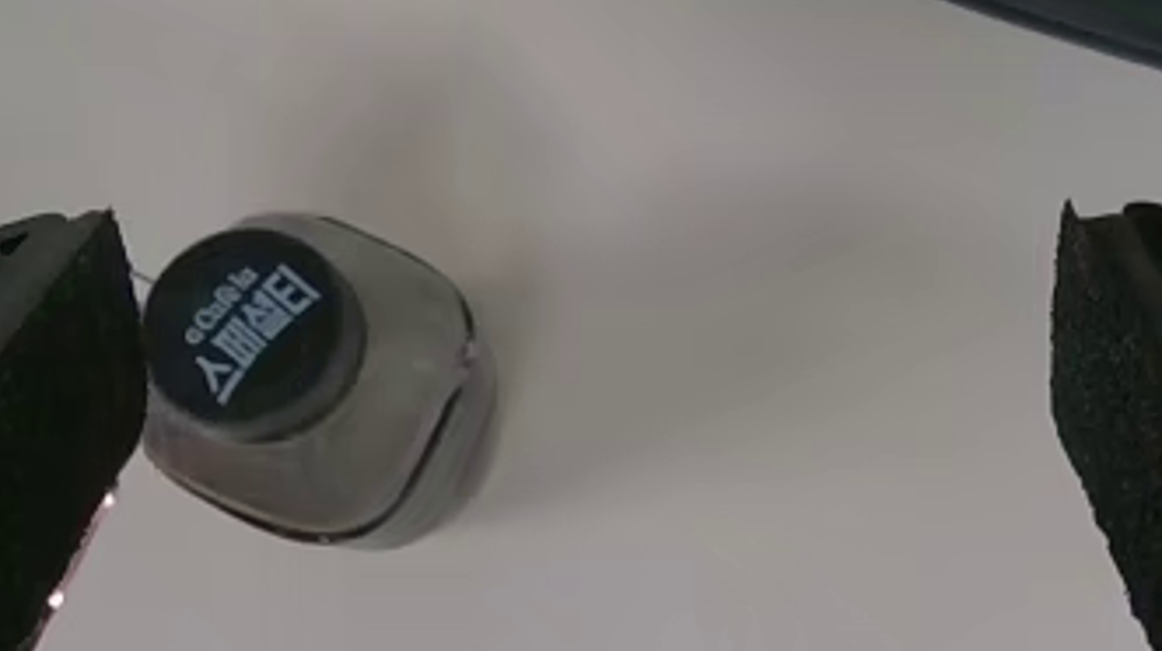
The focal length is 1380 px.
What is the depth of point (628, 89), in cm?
44.8
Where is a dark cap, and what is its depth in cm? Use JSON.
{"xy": [253, 327], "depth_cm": 25.9}
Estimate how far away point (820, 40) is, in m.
0.456
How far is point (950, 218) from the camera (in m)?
0.437
